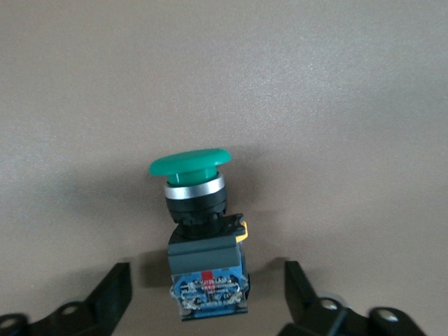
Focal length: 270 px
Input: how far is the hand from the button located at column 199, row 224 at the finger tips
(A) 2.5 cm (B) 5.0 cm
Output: B
